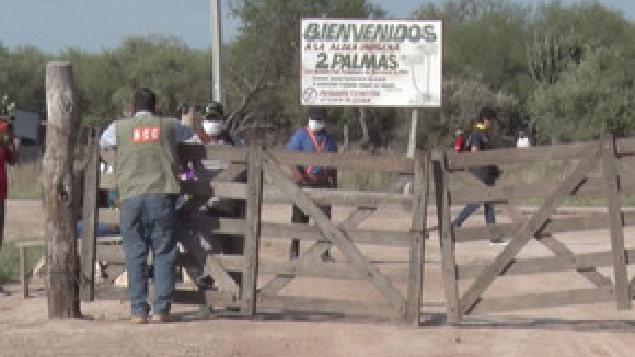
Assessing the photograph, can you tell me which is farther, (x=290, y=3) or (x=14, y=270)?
(x=290, y=3)

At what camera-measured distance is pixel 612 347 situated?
11879mm

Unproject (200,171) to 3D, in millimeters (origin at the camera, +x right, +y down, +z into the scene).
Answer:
(-978, -55, 13565)

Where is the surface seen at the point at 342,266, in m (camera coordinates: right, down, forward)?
(0.21, 0.72, 13.27)

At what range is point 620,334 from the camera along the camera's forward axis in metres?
12.6

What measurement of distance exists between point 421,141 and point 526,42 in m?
17.0

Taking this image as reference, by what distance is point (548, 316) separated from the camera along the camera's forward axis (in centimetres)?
1392

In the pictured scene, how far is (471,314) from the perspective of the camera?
13.6m

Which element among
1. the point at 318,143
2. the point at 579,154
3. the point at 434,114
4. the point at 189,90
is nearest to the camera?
the point at 579,154

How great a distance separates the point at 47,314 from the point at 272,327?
211cm

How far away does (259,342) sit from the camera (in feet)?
40.3

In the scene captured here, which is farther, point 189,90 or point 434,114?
point 189,90

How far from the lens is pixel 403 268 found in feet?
54.0

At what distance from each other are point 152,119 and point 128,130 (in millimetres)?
212

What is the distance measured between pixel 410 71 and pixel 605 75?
27059mm

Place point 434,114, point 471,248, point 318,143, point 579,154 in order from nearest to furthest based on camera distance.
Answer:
1. point 579,154
2. point 318,143
3. point 471,248
4. point 434,114

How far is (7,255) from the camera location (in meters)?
20.4

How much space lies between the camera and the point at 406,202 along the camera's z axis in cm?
1294

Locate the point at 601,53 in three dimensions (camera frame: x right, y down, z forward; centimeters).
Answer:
(1039, -458, 5859)

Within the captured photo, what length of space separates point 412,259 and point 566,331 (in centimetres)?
135

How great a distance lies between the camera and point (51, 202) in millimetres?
13299

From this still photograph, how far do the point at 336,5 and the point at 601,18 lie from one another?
14864mm

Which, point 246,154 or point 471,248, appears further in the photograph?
point 471,248
